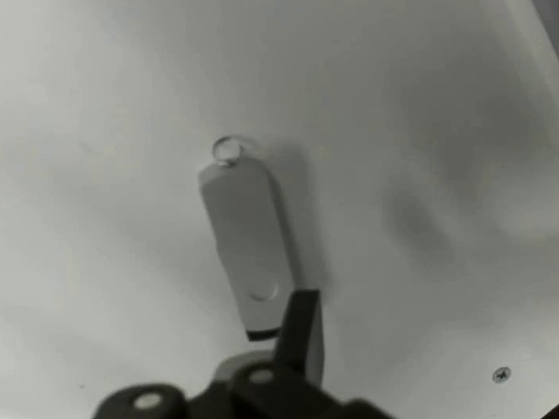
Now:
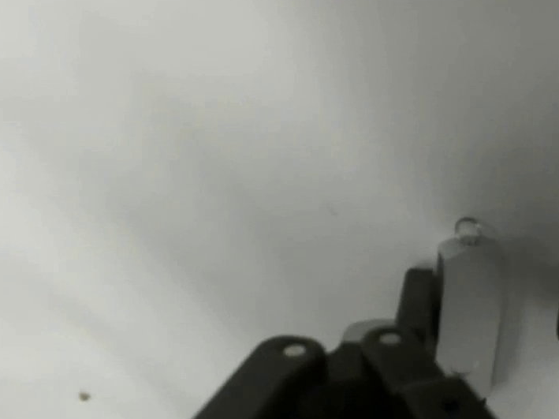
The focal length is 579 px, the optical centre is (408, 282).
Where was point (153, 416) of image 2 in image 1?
out of view
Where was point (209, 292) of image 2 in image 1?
[20, 246]
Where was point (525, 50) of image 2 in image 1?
out of view
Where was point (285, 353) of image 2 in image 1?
on the gripper
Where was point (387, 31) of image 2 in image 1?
out of view
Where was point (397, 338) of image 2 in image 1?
on the gripper
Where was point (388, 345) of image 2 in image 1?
on the gripper
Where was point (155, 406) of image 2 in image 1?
out of view
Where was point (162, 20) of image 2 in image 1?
out of view
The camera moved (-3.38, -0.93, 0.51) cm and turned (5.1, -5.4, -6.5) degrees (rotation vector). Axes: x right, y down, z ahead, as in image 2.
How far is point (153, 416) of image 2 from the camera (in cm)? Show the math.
Match in image 1: out of view, so can't triangulate
Depth ≈ 17.9 cm
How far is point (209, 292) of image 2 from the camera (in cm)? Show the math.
Match in image 1: (20, 246)
Lens distortion: small
Corrected for the turn = (20, 246) rotated by (-5.1, 5.4, 6.5) degrees = (99, 260)
Disparity in x = 99 − 209 = -110 px
Pixels from centre = 99 − 408 = -309 px
Depth = (focal length × move right − pixels from centre × move ahead) / disparity = (579 × (-3.38) − (-309) × 0.51) / (-110) = (-1957.02 − (-157.59)) / (-110) = -1799.43 / (-110) = 16.4 cm
